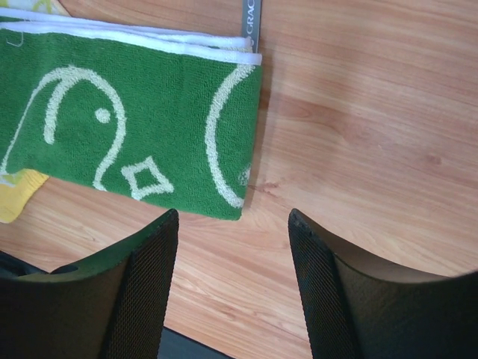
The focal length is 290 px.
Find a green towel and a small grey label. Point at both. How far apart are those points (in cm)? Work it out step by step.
Green towel: pixel (142, 114), depth ≈ 20.8 cm
Small grey label: pixel (248, 11), depth ≈ 17.9 cm
Gap in the image plane ≈ 9.5 cm
Depth gap = 20.8 − 17.9 = 2.9 cm
Distance = √(gap in the image plane² + depth gap²) = √(9.5² + 2.9²) = 9.9 cm
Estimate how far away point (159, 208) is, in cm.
25.8
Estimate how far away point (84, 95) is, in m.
0.21
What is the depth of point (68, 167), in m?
0.23
